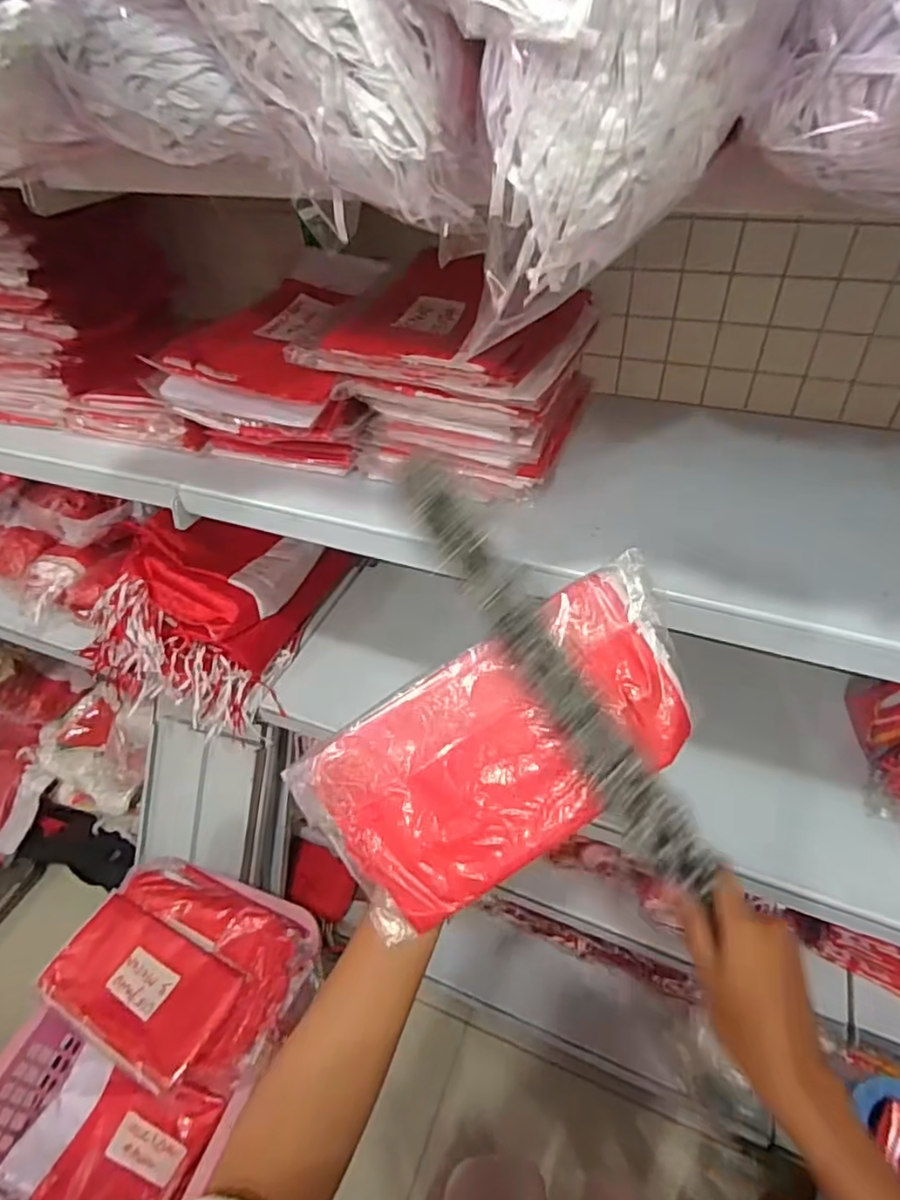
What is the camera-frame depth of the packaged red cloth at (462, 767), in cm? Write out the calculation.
Edges: (338, 858), (666, 641)
Real size across the line of sight ≈ 26.8 cm
Apparent size = √((666 − 338)² + (858 − 641)²) = 393 px
Focal length ≈ 620 px
Depth = focal length × real size ÷ apparent size = 620 × 26.8 ÷ 393 = 42.3 cm
